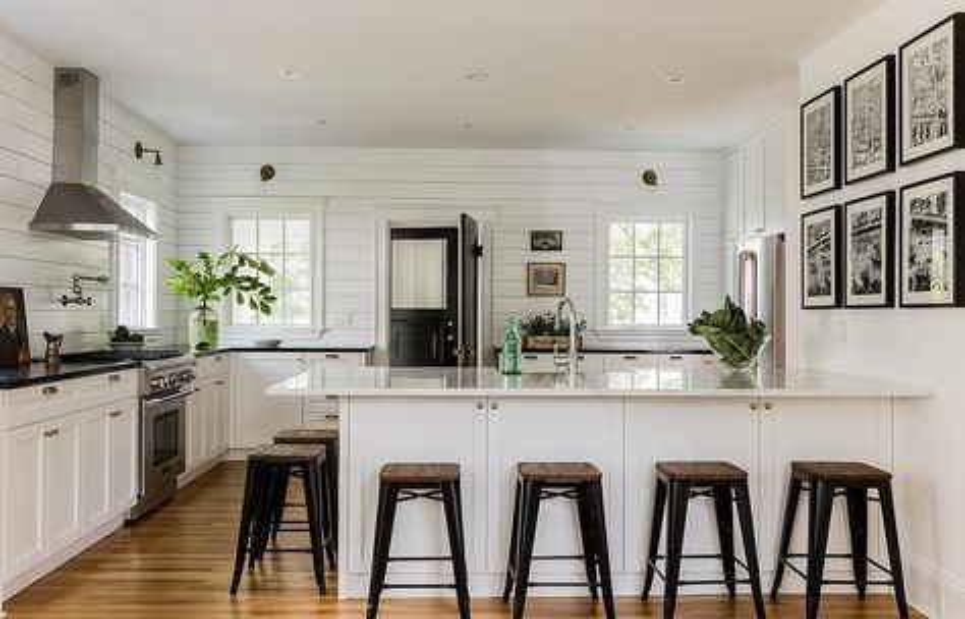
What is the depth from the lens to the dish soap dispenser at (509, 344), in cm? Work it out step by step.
Edge pixels: (511, 315), (510, 374)
Physical span across the line of sight ~ 28.9 cm
Span in pixels = sqrt((511 - 510)**2 + (374 - 315)**2) = 59 px
Focal length ~ 810 px
Distance from the camera = focal length * physical span / span in pixels = 810 * 28.9 / 59 = 396.8 cm
